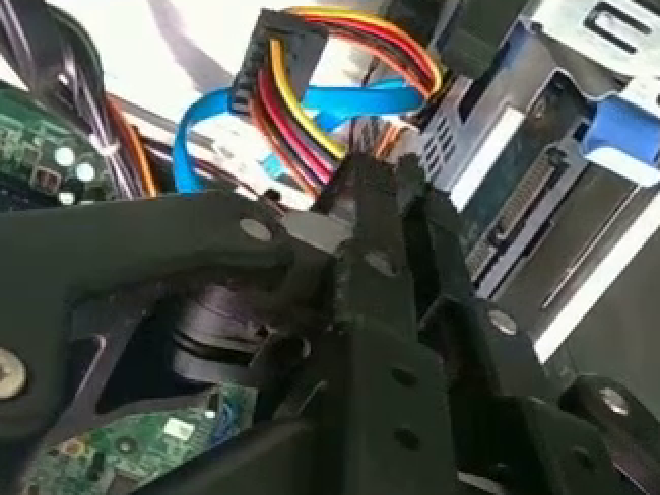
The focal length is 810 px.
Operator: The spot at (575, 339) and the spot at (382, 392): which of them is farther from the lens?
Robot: the spot at (575, 339)
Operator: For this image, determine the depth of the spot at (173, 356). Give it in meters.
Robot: around 0.107 meters
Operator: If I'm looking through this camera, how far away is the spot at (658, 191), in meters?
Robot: around 0.179 meters
